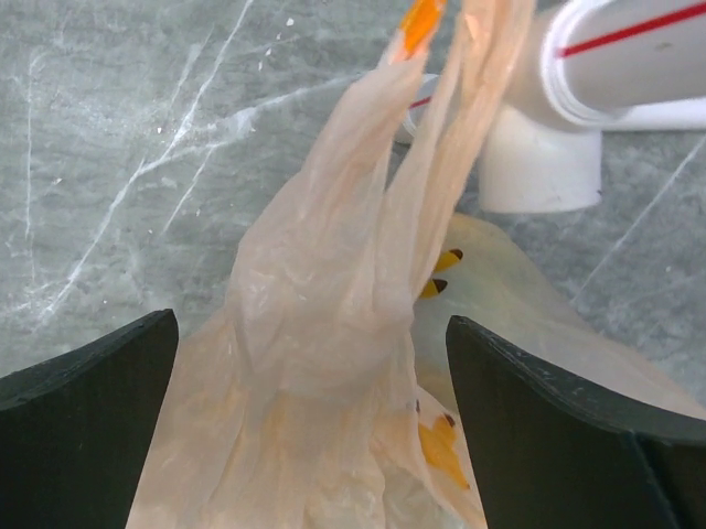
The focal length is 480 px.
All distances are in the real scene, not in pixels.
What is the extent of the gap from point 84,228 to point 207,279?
0.244 feet

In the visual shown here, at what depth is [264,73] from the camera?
26.8 centimetres

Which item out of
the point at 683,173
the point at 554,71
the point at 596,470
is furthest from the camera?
the point at 683,173

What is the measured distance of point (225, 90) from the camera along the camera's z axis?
26.5 cm

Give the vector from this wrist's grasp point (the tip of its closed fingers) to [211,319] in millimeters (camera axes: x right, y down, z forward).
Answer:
(-74, 15, 141)

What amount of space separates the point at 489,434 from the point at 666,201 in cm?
31.8

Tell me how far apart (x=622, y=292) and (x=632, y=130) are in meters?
0.115

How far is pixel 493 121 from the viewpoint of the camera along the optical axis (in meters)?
0.147

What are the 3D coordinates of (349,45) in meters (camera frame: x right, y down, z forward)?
(-0.003, -0.127, 0.276)

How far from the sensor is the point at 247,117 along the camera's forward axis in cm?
27.1

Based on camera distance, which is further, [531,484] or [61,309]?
[61,309]

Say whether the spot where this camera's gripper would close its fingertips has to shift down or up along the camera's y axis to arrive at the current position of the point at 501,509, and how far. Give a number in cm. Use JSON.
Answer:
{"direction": "down", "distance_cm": 3.5}

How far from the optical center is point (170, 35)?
25.2 centimetres

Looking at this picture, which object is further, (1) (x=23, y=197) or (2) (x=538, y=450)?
(1) (x=23, y=197)

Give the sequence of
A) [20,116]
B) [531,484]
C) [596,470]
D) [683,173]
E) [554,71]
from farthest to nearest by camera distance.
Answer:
[683,173], [20,116], [554,71], [531,484], [596,470]

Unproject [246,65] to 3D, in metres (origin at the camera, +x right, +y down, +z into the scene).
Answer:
(-0.060, -0.112, 0.265)

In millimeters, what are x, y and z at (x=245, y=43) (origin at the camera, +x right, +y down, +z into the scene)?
(-60, -123, 262)

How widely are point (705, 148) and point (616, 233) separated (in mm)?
88

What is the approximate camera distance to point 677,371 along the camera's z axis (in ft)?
1.268

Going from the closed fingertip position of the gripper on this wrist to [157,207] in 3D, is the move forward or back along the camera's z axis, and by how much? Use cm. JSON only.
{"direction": "forward", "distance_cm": 12.0}

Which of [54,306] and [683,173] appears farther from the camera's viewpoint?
[683,173]

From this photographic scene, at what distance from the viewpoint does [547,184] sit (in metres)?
0.144

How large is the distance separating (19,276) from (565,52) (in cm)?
28.5

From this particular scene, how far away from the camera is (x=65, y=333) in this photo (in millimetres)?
271

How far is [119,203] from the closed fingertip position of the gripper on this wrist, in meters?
0.174

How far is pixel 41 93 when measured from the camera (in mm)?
243

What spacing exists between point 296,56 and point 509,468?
243 millimetres
